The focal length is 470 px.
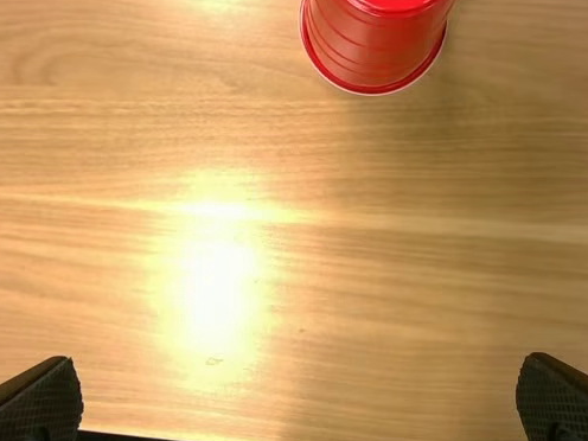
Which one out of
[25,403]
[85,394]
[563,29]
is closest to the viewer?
[25,403]

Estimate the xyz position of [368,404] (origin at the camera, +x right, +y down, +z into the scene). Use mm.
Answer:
(54, 135, 336)

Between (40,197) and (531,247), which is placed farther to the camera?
(40,197)

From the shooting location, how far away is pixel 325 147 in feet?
1.036

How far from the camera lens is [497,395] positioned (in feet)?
1.078

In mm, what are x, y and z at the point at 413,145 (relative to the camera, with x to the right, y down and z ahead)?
(80, -51, 312)

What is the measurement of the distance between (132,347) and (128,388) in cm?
3.3

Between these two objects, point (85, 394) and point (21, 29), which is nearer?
point (21, 29)

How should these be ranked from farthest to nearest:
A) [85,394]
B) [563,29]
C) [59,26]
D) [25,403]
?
[85,394]
[59,26]
[563,29]
[25,403]

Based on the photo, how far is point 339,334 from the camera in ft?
1.087

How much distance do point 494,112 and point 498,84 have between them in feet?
0.058

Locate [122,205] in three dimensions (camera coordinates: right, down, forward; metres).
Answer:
(-0.122, -0.011, 0.331)

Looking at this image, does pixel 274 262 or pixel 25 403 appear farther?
pixel 274 262

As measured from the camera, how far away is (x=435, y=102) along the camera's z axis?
0.307m

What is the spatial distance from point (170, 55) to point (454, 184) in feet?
0.695

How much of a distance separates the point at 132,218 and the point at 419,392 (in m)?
0.242

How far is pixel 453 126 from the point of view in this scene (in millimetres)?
308

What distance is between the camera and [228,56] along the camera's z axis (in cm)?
31.3

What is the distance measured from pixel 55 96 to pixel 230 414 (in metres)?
0.263

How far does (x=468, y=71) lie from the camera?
0.304 meters

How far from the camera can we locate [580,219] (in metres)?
0.310

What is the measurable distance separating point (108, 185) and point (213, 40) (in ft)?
0.410

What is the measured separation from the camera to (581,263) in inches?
12.33
